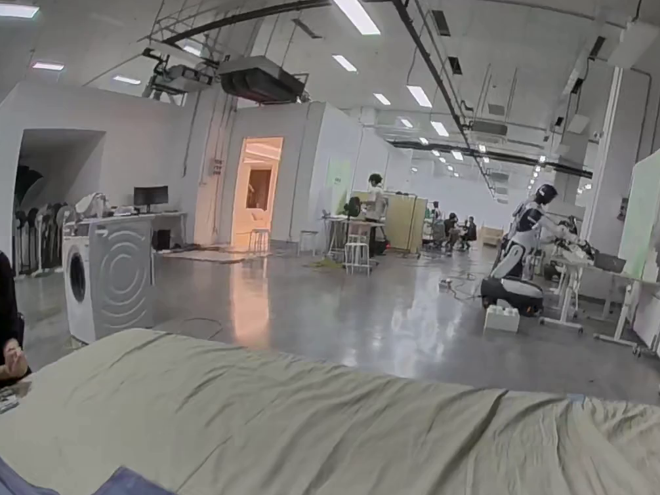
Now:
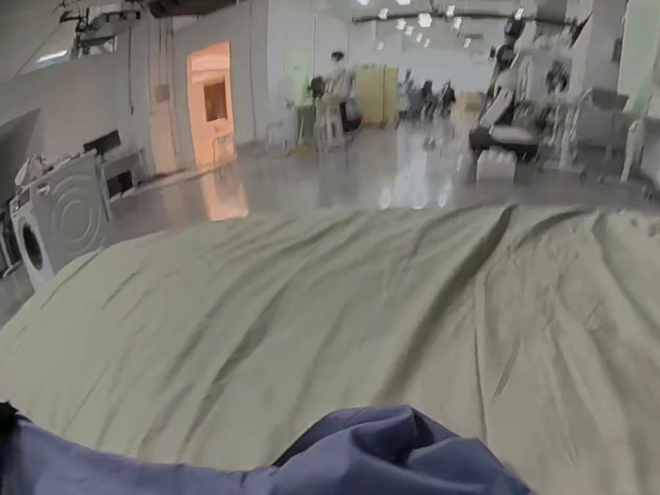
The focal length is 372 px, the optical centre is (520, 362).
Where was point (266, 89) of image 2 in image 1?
[307, 195]
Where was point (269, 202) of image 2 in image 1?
[292, 310]
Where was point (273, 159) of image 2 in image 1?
[302, 266]
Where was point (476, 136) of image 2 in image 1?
[488, 285]
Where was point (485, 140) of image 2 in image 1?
[495, 290]
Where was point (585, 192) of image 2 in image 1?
[579, 349]
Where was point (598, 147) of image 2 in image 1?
[598, 300]
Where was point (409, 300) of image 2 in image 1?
[425, 466]
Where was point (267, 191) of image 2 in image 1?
[291, 298]
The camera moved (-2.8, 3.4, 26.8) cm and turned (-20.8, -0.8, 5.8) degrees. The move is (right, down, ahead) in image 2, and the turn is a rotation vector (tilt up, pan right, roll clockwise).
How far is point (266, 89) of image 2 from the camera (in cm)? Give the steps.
Match in image 1: (307, 195)
Lens distortion: too large to triangulate
Depth by eye ≈ 400.8 cm
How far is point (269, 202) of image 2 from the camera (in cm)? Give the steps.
Match in image 1: (292, 310)
Lens distortion: too large to triangulate
Depth by eye ≈ 251.7 cm
